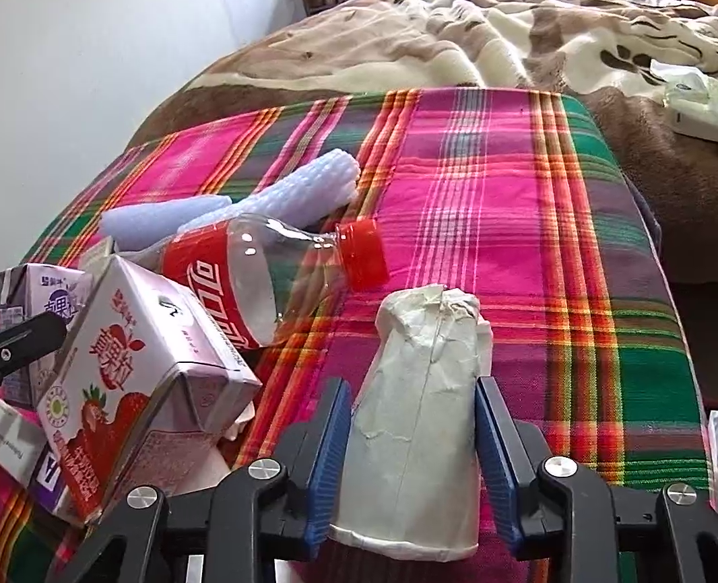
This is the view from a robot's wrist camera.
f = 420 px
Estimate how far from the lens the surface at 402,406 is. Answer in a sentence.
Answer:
I'd say 0.107 meters.
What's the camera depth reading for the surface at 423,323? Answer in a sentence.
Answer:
I'd say 0.121 meters.
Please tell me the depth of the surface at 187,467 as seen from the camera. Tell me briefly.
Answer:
Roughly 0.117 meters.
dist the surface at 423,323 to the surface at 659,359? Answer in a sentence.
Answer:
The distance is about 0.105 meters.
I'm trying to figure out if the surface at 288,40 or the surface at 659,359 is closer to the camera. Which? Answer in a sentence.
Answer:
The surface at 659,359 is closer.
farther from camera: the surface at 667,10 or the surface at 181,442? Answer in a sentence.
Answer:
The surface at 667,10 sits farther back.
